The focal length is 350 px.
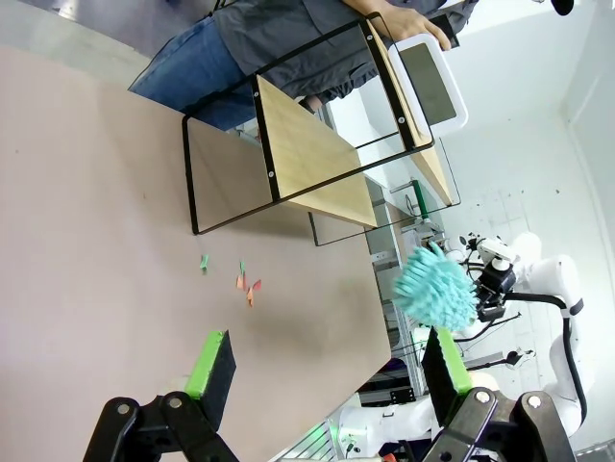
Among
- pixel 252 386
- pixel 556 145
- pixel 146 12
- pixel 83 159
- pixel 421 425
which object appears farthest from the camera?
pixel 556 145

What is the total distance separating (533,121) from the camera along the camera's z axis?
146.96 inches

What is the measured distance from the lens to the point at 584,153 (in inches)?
130.01

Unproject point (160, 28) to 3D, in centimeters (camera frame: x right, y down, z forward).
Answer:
(-105.8, -151.7, 188.9)

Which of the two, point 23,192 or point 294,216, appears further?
point 294,216

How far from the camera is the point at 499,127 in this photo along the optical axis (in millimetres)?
3977

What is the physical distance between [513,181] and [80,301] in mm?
4630

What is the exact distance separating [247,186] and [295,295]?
25.4cm

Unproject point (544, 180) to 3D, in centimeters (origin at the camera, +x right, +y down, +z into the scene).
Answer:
(290.4, -86.6, 366.6)

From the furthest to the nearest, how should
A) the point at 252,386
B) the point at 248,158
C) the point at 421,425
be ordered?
the point at 421,425 > the point at 248,158 > the point at 252,386

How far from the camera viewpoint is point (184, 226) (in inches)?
20.19

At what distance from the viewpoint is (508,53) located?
100.54 inches

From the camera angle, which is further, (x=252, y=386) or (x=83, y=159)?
(x=252, y=386)

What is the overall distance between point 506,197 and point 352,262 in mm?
3728

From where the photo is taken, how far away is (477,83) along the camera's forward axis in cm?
304.7

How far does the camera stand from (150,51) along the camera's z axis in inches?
69.81

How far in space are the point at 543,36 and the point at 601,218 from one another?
2325 millimetres

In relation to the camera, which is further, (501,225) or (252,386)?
(501,225)

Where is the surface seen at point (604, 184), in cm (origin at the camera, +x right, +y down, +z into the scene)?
(339.4, -75.6, 299.1)

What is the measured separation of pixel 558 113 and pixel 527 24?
202.0cm

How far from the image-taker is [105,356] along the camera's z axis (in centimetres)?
33.5

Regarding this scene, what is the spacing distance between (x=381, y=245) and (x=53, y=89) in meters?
2.289

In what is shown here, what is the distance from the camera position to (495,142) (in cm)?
400.7
